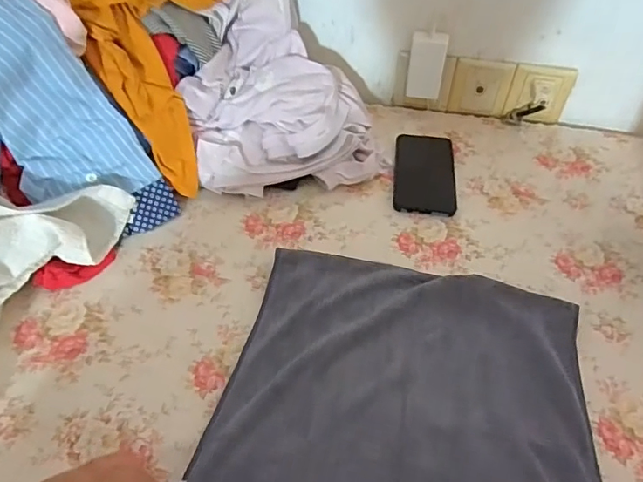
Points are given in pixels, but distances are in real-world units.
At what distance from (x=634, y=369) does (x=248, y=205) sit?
1.503 ft

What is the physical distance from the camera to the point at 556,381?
44.9cm

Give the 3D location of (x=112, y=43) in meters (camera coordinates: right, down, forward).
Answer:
(-0.232, -0.217, 0.578)

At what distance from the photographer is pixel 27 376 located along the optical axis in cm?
45.3

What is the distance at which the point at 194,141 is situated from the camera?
0.622 metres

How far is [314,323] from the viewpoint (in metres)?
0.491

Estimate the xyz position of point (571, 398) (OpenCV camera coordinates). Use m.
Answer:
(0.227, 0.145, 0.436)

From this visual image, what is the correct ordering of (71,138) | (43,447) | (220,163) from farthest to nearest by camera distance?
(220,163), (71,138), (43,447)

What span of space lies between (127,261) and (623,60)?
72.4 centimetres

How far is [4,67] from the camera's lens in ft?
1.638

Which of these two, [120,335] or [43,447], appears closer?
[43,447]

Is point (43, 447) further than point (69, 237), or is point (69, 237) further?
point (69, 237)

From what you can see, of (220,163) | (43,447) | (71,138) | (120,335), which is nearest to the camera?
(43,447)

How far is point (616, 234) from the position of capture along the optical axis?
607 mm

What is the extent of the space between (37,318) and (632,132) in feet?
2.747

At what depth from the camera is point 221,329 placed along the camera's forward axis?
0.494 metres

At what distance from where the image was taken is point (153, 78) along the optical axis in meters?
0.598

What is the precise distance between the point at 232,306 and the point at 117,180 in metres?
0.208

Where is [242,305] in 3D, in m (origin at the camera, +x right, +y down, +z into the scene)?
(-0.083, 0.070, 0.516)

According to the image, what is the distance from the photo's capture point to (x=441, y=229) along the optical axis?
602mm

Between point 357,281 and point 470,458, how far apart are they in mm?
212

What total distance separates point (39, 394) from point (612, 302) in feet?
1.912
